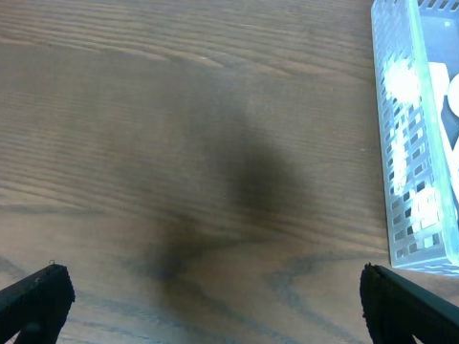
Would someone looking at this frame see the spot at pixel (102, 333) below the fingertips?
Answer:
Yes.
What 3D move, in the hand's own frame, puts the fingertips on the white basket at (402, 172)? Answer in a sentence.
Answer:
You'd move 15.3 centimetres to the right, 3.8 centimetres down and 15.4 centimetres forward.
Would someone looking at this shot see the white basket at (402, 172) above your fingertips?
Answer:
Yes.
